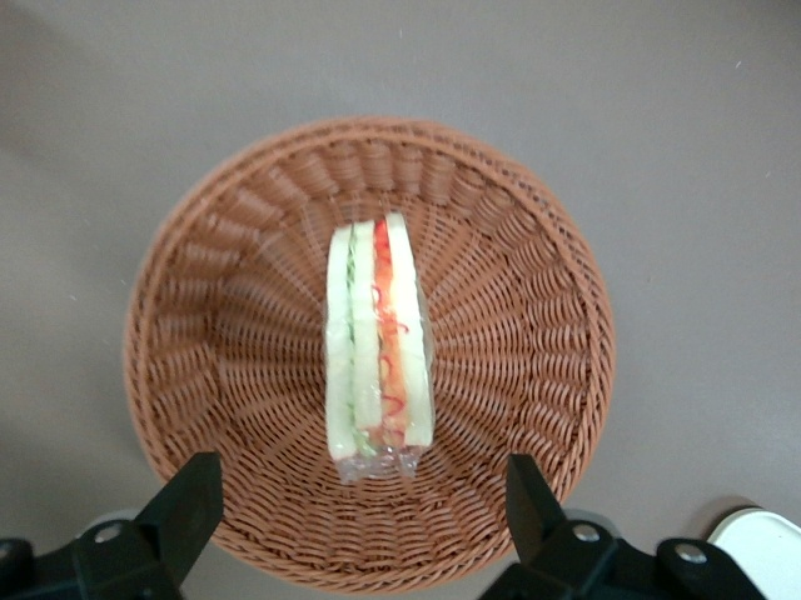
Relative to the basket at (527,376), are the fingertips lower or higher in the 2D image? lower
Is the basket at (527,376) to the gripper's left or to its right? right
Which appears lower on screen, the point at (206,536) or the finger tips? the point at (206,536)
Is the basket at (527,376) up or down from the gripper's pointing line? down
